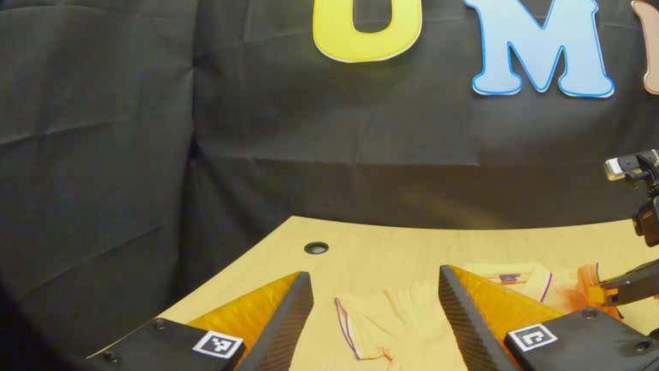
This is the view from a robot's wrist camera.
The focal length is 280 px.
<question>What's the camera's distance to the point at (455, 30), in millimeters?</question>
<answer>Close to 517 mm.</answer>
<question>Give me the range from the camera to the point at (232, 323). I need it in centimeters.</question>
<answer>Around 9.5 cm.</answer>
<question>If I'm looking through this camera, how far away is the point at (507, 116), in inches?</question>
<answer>Approximately 20.5 in.</answer>
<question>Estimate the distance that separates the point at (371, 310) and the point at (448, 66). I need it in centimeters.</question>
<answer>Around 61.4 cm, point to point.</answer>
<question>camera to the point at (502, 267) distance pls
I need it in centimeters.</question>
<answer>Its depth is about 44.1 cm.</answer>
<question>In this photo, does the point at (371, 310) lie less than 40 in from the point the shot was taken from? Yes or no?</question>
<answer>Yes</answer>
